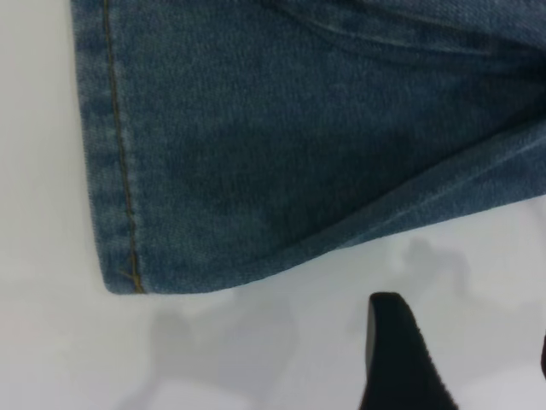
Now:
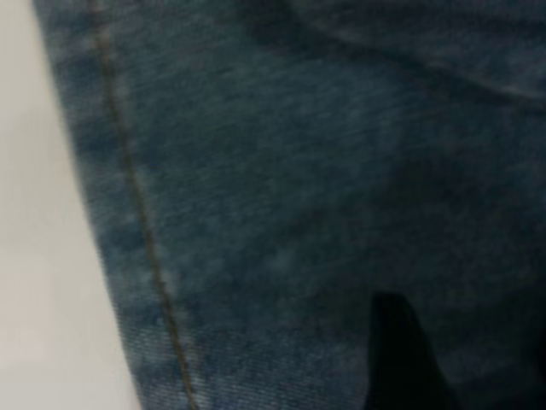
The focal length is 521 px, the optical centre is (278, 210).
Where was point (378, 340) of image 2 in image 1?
on the gripper
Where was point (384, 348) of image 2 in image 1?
on the gripper
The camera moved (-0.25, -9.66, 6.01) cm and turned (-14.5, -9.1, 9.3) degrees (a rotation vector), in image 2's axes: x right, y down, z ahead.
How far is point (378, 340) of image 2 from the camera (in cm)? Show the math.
Match in image 1: it moves with the camera, so can't triangulate
Depth by eye: about 10.4 cm
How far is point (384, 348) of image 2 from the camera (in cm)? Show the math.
Match in image 1: it moves with the camera, so can't triangulate
Depth by eye: about 9.9 cm
